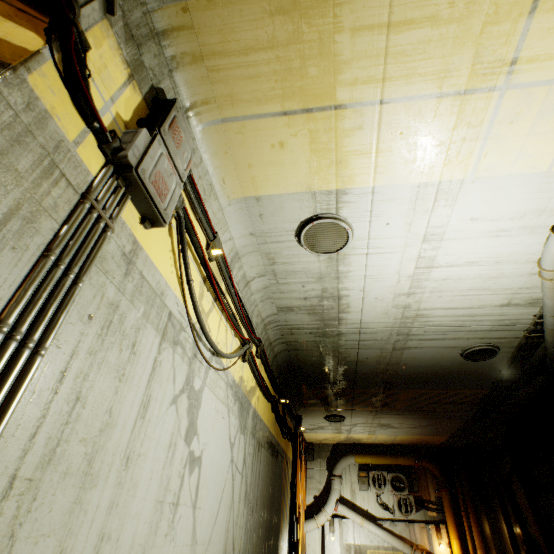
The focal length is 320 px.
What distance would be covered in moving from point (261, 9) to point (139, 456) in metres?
3.88

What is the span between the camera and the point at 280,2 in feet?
9.16

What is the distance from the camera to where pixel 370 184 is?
4.14 m

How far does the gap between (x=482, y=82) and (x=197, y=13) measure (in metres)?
2.78

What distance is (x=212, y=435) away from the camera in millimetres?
4004

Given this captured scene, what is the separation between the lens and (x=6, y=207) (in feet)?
5.23

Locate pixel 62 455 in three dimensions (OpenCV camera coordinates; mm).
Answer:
(-1212, 1013, 1831)

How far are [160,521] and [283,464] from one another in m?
7.18

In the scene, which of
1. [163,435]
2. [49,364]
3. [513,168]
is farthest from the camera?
[513,168]

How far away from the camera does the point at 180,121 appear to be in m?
3.10

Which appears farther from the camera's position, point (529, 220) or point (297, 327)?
point (297, 327)

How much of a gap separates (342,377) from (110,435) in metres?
7.95

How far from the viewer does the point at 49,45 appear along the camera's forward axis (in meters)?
1.89

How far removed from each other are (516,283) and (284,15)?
545 centimetres

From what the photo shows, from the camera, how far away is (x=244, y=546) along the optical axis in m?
5.09

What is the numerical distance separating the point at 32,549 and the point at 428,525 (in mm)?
16967

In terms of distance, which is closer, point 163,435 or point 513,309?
point 163,435

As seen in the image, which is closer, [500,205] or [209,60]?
[209,60]

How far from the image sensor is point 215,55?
3.14 meters

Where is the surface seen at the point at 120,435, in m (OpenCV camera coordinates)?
(-1.12, 1.14, 2.32)

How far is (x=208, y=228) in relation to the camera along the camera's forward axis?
4.00m

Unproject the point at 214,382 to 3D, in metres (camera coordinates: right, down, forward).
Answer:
(-0.81, 1.37, 4.16)

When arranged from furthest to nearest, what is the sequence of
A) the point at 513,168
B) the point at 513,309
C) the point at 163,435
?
the point at 513,309
the point at 513,168
the point at 163,435
